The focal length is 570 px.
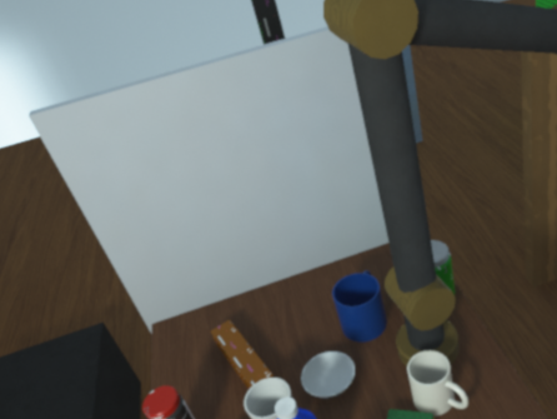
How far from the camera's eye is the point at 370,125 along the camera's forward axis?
755 millimetres

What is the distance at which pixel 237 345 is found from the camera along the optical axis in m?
1.12

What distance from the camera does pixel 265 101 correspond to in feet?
3.53

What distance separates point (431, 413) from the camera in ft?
2.95

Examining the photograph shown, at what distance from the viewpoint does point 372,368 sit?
1.04 meters

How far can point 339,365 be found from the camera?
105.4cm

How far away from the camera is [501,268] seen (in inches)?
95.49

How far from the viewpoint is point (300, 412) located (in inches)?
32.25

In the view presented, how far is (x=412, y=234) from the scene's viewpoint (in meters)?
0.84
